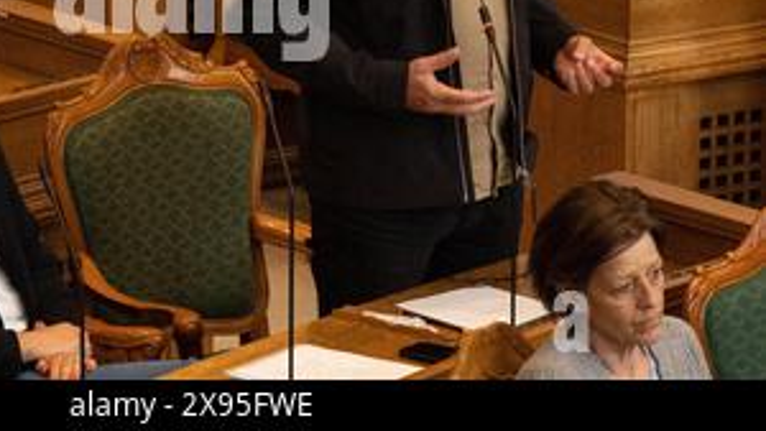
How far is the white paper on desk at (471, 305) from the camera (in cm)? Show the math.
Edges: (406, 312), (539, 300)
Real size across the view ≈ 20.1 cm
Size in pixels = √((539 - 406)² + (312 - 300)²) = 134 px
Focal length ≈ 6350 px
Distance = focal length × real size / size in pixels = 6350 × 20.1 / 134 = 952.5 cm
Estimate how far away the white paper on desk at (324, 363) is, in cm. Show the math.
Edges: (228, 370), (423, 368)
Real size across the view ≈ 28.3 cm
Size in pixels = √((423 - 228)² + (370 - 368)²) = 195 px
Distance = focal length × real size / size in pixels = 6350 × 28.3 / 195 = 921.6 cm
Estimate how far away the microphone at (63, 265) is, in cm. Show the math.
Edges: (45, 163), (50, 376)
Real size across the view ≈ 36.2 cm
Size in pixels = √((50 - 45)² + (376 - 163)²) = 213 px
Distance = focal length × real size / size in pixels = 6350 × 36.2 / 213 = 1079.2 cm
